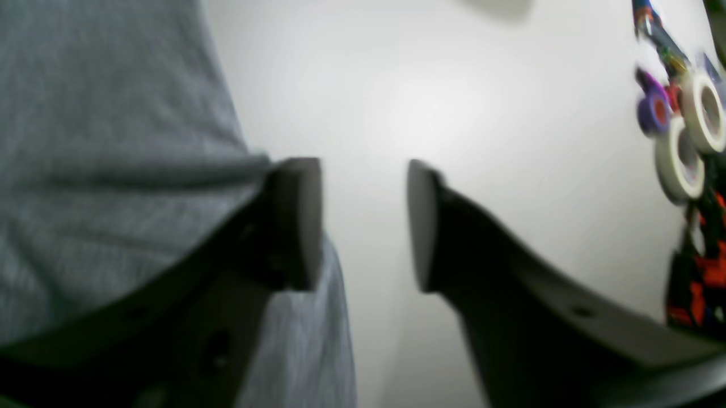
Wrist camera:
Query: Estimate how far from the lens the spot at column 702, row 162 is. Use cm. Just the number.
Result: 46.8
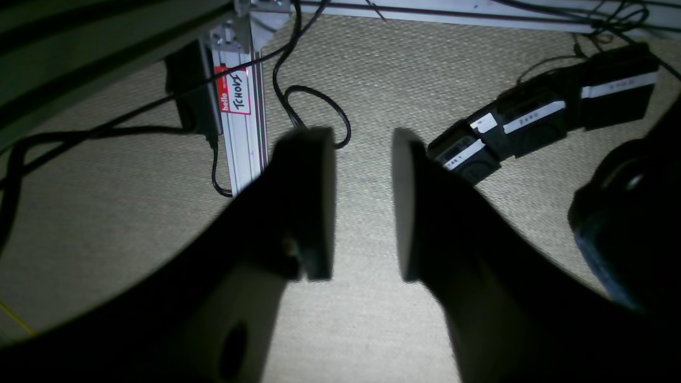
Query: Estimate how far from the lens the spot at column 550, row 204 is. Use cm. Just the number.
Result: 72.8
